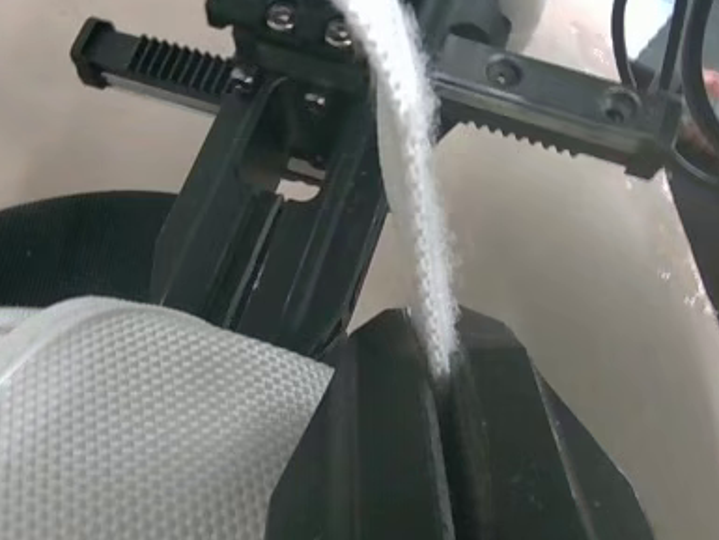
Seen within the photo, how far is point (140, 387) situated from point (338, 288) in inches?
1.45

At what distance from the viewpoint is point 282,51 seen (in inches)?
4.89

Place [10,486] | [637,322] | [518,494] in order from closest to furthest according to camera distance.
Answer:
[518,494] < [10,486] < [637,322]

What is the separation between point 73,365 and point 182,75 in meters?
0.08

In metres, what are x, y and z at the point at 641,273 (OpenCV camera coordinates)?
(0.104, 0.001, 0.271)

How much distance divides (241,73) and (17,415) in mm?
70

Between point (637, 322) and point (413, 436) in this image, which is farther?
point (637, 322)

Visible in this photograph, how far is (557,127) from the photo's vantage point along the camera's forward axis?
0.385ft

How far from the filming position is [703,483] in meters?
0.21

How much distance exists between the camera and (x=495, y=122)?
0.12 metres

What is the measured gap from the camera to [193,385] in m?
0.09

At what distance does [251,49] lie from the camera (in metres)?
0.13

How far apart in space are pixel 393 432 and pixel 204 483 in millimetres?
32

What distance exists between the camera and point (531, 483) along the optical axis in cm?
6.0

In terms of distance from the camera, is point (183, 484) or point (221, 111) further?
point (221, 111)

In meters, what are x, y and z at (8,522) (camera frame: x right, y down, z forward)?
(-0.039, 0.028, 0.080)

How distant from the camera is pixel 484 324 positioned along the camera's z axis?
0.274 ft

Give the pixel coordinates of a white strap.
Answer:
(400, 137)
